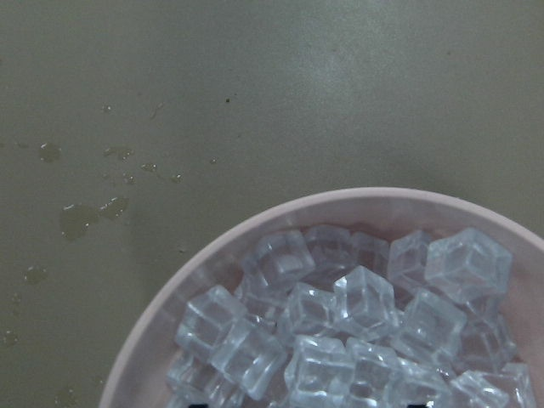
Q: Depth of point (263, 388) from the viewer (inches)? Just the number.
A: 6.7
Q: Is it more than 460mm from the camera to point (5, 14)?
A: no
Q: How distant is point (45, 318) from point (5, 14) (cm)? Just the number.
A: 19.2
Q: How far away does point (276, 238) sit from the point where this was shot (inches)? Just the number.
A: 6.6
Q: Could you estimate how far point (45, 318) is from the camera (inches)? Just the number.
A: 9.1
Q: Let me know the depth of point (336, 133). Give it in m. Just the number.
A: 0.243
